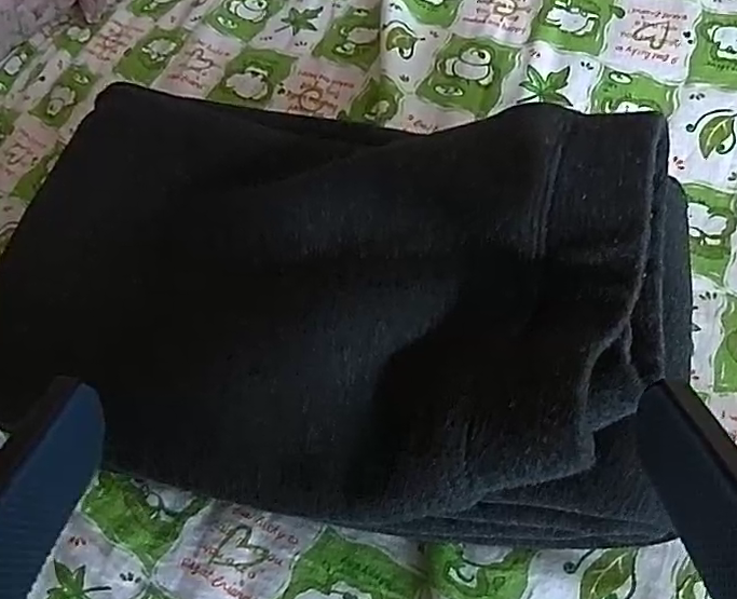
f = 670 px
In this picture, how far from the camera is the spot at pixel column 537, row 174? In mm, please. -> 178mm.
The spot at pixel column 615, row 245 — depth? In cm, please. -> 16.6cm.
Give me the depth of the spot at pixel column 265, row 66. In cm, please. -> 32.9cm.
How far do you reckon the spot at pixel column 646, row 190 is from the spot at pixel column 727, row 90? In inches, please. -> 5.6in.
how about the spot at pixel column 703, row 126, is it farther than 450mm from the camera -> No.
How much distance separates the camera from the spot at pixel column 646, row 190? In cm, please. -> 16.5cm.
